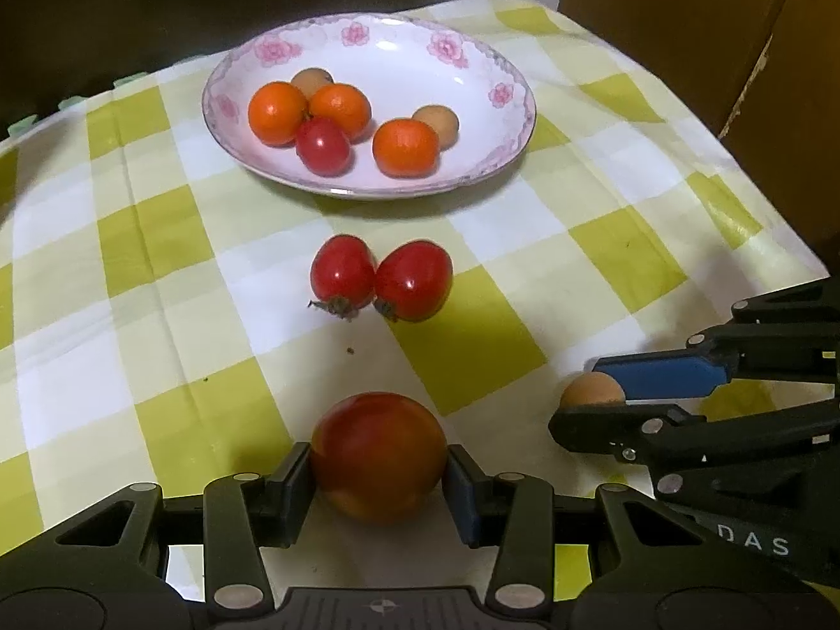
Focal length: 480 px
**Looking at this photo, what's the depth of the large red tomato seen at (376, 457)? Use millimetres. A rough figure will do. Digits only.**
128

**How far should the jaws open to grab the large red tomato seen at (376, 457)? Use millimetres. A rough figure will do. Digits only.**
39

**How far away from the viewer does the flowered white plate seen at (416, 62) sit? Use millimetres. A rough figure will do. Digits only.**
276

**camera to the brown fruit seen at (590, 390) distance pls
Use millimetres. A rough figure will do. Digits only.**
167

